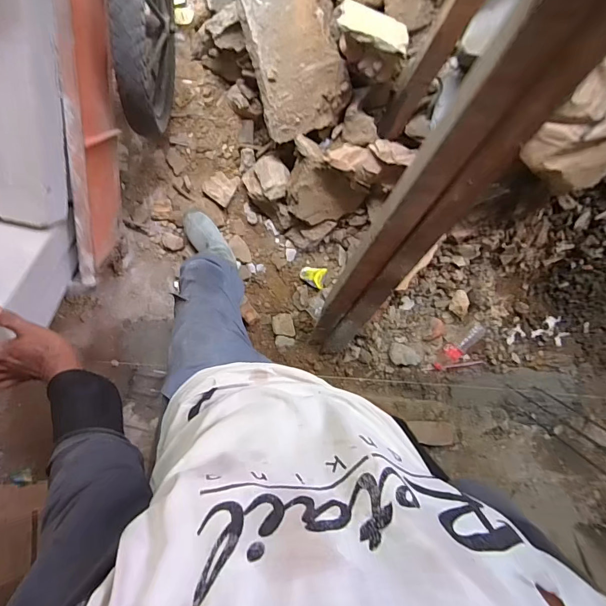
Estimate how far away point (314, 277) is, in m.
1.370
